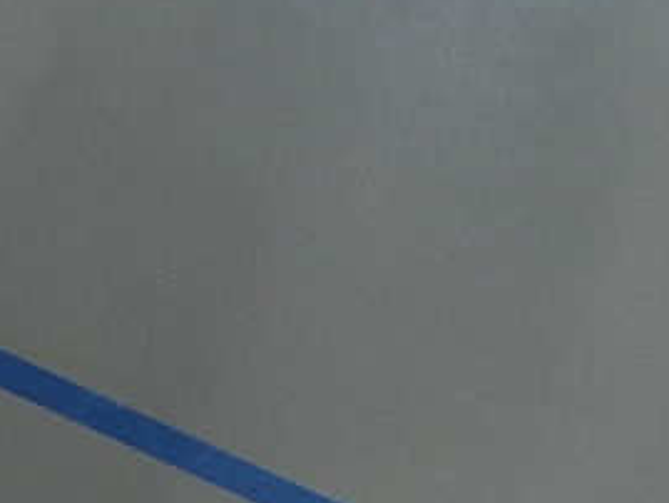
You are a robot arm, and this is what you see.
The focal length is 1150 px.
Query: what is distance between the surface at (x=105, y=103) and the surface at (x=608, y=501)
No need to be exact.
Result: 182 millimeters
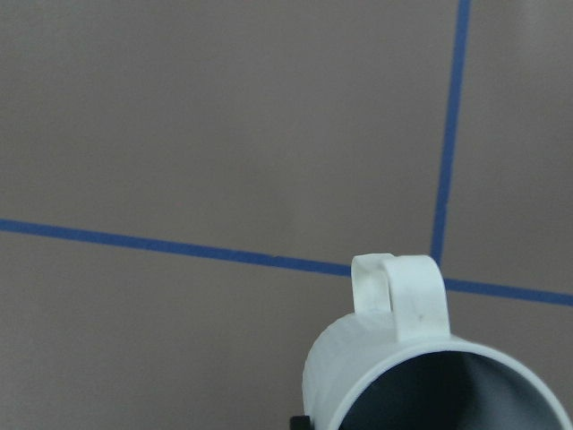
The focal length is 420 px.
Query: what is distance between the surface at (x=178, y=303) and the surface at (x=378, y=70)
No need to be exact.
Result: 246 millimeters
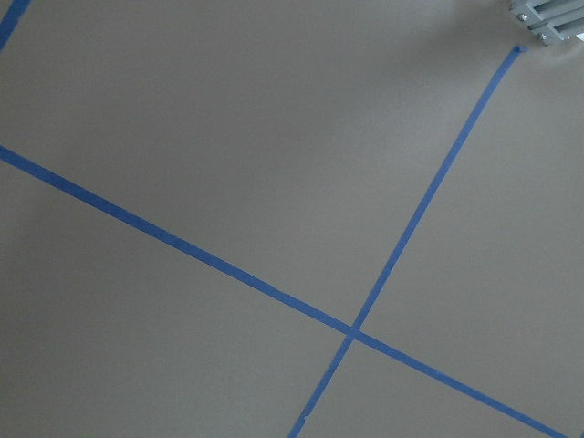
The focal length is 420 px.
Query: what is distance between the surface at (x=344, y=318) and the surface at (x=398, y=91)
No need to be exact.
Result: 237 millimeters
